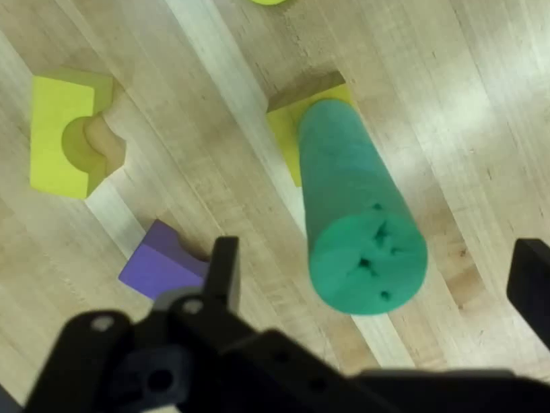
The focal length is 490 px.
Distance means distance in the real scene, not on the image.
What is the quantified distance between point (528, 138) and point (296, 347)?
309 mm

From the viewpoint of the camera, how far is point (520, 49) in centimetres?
31.5

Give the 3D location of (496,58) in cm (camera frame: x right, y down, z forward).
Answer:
(14.4, -9.7, 31.8)

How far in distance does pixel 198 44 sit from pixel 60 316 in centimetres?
25.2

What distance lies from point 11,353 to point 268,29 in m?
0.348

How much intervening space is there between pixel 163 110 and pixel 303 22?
112 millimetres

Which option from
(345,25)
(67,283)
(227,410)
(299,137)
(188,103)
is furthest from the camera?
(67,283)

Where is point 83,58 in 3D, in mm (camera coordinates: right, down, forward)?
(-127, -98, 330)

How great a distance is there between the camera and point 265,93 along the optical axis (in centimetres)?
33.4

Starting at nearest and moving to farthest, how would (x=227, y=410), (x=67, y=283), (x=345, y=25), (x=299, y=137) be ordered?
(x=227, y=410), (x=299, y=137), (x=345, y=25), (x=67, y=283)

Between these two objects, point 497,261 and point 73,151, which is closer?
point 73,151

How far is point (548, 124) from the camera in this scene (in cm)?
33.3

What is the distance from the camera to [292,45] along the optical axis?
321 mm

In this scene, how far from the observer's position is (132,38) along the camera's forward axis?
324mm

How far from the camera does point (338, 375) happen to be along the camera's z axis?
0.086 metres

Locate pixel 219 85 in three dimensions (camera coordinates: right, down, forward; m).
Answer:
(-0.037, -0.081, 0.334)

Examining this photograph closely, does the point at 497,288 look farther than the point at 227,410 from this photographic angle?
Yes

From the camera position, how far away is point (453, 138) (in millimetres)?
340

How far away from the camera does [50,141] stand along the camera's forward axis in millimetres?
314

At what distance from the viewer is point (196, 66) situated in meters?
0.329

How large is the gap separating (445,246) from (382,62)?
0.148 m

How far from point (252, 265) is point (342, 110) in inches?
6.49
